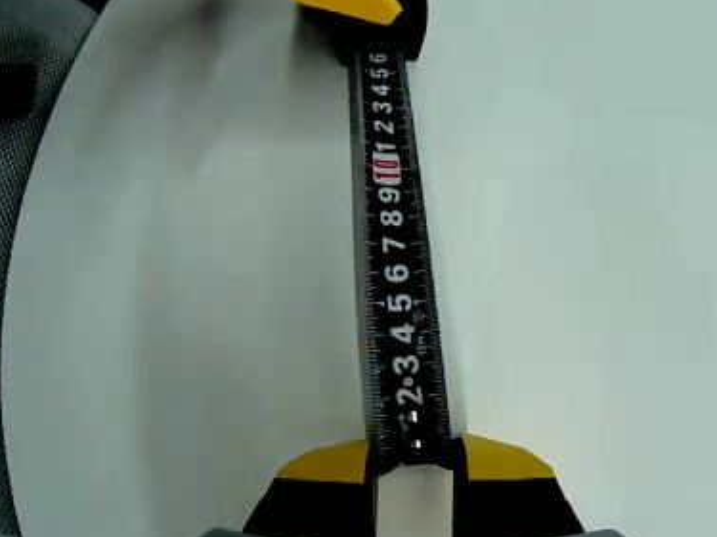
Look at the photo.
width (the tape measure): 2.2 cm
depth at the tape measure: 11.9 cm
